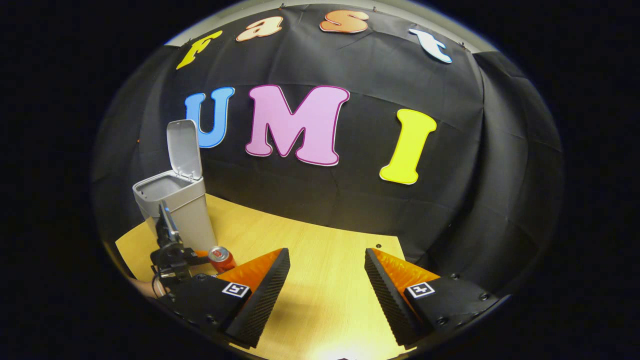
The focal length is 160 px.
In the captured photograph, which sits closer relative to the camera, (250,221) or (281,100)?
(281,100)

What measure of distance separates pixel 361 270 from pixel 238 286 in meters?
0.507

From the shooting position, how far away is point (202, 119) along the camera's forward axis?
1.621 ft

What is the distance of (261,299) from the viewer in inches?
2.52

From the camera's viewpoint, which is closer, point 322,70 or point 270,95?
point 322,70

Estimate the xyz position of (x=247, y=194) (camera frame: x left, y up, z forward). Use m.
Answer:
(0.350, -0.047, 0.676)

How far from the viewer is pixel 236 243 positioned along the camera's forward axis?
1.574 ft

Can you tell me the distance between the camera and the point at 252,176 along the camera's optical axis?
2.012ft

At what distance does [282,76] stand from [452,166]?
2.392 ft

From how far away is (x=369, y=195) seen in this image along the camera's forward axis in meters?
0.582

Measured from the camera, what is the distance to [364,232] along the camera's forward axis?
0.686 meters

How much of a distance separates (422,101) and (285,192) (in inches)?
25.62

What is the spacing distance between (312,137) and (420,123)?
374mm

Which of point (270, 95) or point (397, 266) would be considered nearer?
point (397, 266)

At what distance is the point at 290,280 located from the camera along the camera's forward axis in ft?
1.255

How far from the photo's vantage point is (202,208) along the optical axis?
36.3cm

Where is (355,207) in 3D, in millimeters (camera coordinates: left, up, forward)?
(-129, -100, 620)
